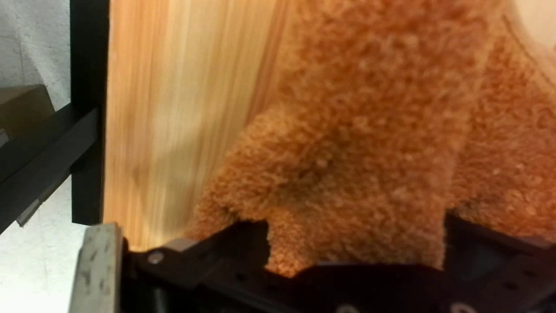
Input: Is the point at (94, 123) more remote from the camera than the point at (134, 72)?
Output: Yes
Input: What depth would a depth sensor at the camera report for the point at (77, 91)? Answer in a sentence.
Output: The distance between the lens and the point at (77, 91) is 66.0 cm.
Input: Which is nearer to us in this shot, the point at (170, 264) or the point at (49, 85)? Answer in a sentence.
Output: Of the point at (170, 264) and the point at (49, 85), the one in front from the camera's view is the point at (170, 264).
